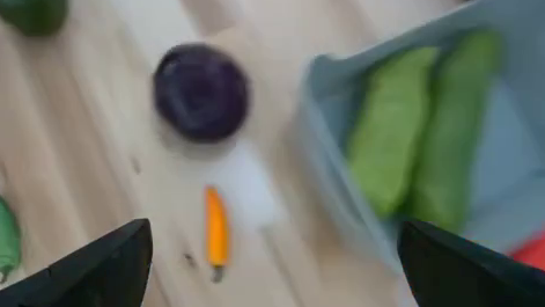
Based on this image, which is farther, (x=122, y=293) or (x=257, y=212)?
(x=257, y=212)

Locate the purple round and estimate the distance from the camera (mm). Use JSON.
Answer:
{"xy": [203, 88], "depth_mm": 227}

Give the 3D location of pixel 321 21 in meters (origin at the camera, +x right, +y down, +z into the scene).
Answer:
(0.039, -0.107, 0.315)

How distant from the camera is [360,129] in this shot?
9.99 inches

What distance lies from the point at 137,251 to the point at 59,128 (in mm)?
213

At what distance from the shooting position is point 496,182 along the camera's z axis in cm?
30.0

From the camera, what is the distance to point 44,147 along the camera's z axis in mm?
256

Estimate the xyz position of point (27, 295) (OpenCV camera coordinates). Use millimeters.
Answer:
(-41, 24, 59)

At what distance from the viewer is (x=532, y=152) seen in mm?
308

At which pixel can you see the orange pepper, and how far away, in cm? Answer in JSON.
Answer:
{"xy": [215, 231], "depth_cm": 24.9}

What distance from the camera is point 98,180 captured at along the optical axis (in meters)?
0.26

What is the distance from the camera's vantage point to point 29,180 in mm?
249

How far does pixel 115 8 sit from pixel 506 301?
310mm

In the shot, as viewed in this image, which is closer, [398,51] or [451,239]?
[451,239]

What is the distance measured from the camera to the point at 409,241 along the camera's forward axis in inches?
4.08

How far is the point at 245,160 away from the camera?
0.906 feet

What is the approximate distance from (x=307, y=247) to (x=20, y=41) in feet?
0.86

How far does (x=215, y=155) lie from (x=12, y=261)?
0.497ft

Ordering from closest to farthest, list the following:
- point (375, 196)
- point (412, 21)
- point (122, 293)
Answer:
1. point (122, 293)
2. point (375, 196)
3. point (412, 21)
